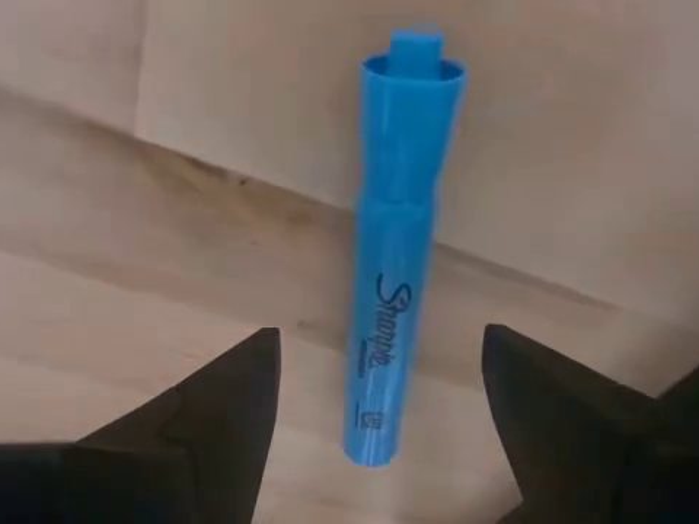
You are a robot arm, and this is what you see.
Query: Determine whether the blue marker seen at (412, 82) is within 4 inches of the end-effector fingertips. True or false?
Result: true
